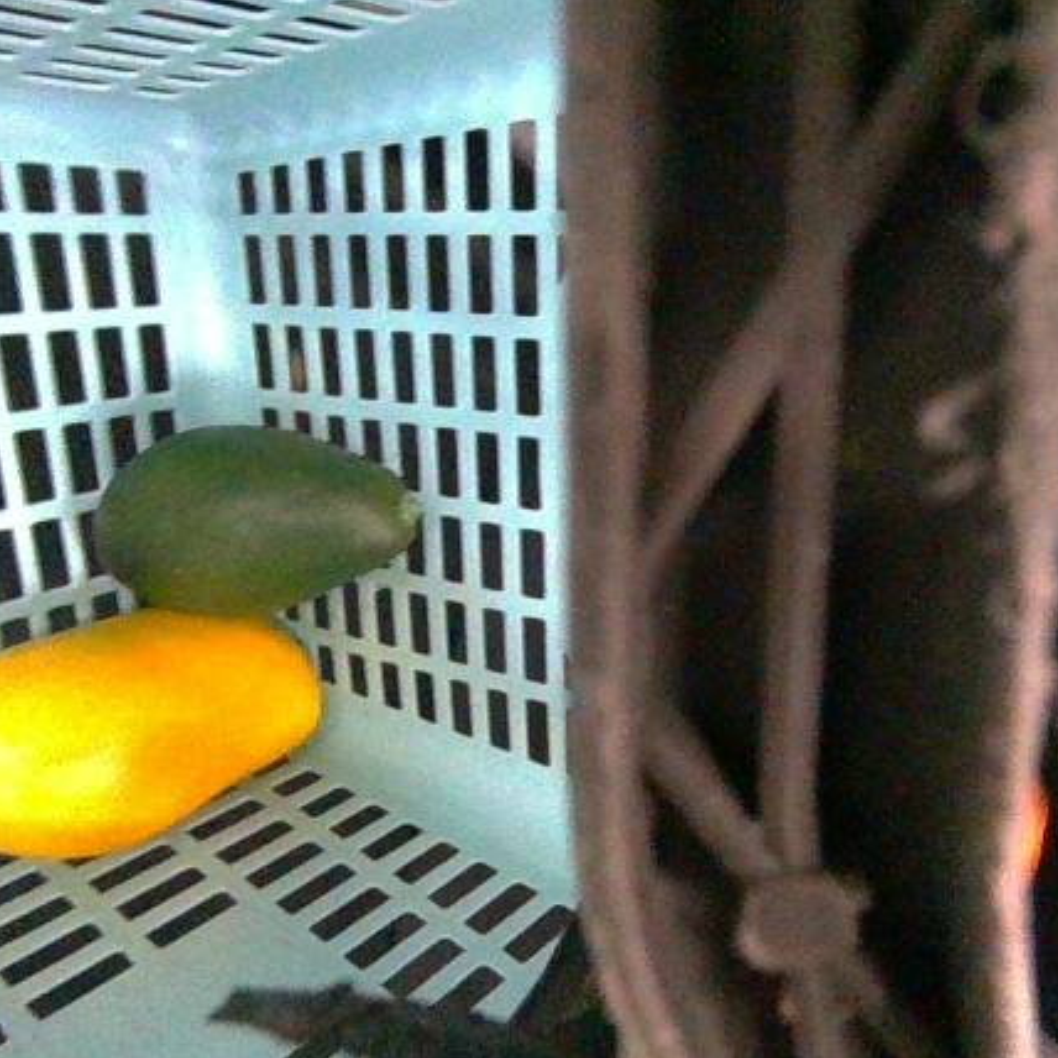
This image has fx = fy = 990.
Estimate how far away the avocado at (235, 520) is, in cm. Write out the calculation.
Real size: about 8.9 cm
Edge pixels: (97, 520), (418, 520)
Size in the image = 418 - 97 = 321 px
Distance = focal length * real size / size in the image = 990 * 8.9 / 321 = 27.4 cm
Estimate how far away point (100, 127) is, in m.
0.280
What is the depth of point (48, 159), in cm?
27.1
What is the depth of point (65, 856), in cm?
27.3
